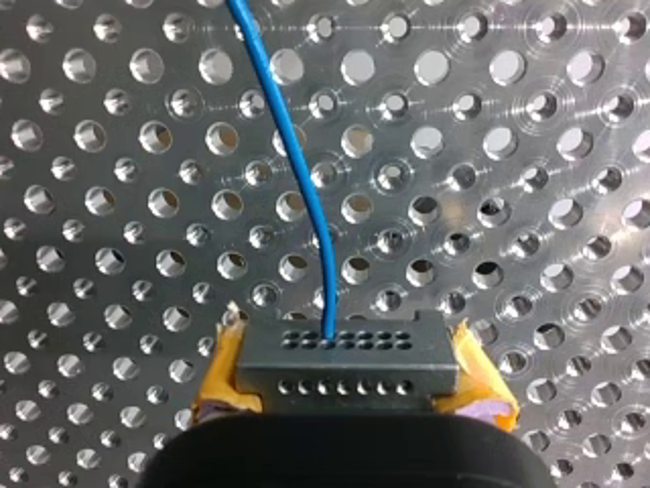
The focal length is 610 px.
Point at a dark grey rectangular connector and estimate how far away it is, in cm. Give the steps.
Position in the image: (386, 364)
Endpoints: (238, 364), (453, 360)
Size in the image = √((453 − 238)² + (364 − 360)²) = 215 px
True size ≈ 4.1 cm
Distance from the camera = focal length × true size / size in the image = 610 × 4.1 / 215 = 11.6 cm
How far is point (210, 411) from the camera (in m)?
0.116
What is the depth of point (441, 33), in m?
0.163
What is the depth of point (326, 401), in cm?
11.7
